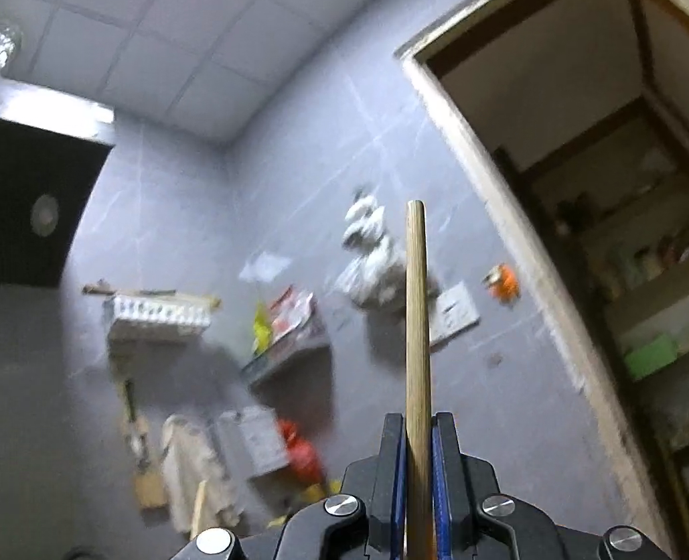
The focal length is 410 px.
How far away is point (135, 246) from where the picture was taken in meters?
1.06

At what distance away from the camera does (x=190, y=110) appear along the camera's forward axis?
139.9 cm

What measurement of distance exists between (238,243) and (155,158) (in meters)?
0.44

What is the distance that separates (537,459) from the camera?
0.66 m

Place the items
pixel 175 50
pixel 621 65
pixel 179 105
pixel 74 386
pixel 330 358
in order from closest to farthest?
pixel 74 386 < pixel 330 358 < pixel 175 50 < pixel 179 105 < pixel 621 65

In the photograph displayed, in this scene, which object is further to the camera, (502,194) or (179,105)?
(179,105)

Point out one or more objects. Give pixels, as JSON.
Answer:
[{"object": "thicker brown chopstick", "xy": [418, 339]}]

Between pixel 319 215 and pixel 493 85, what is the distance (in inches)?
43.27

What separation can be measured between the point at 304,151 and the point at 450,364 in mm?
796

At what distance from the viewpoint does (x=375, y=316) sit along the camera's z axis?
0.96 meters

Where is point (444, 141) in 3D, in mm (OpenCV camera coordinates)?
(224, -327, 907)

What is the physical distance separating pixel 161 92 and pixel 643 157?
2.17 metres

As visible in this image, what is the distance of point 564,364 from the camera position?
0.66m

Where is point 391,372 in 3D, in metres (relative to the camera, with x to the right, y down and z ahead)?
(0.103, 0.208, 0.905)

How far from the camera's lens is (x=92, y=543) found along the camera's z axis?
0.57 meters

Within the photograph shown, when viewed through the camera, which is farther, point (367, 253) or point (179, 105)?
point (179, 105)

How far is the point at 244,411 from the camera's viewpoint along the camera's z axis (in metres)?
0.95

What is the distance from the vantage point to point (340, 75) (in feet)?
3.95
